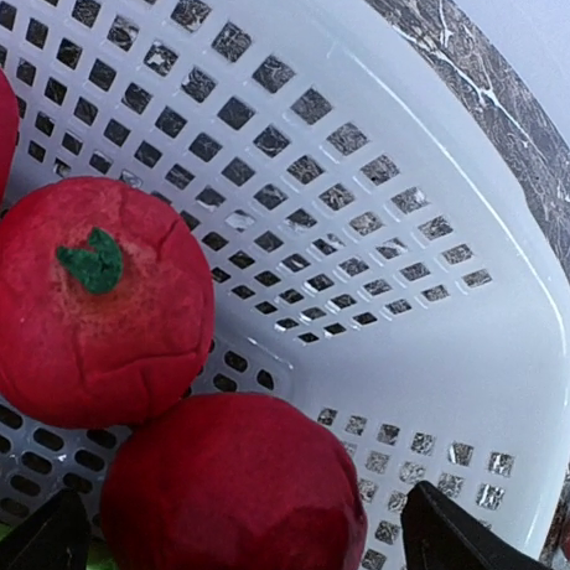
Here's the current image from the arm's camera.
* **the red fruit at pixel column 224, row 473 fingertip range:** 0.7 inches.
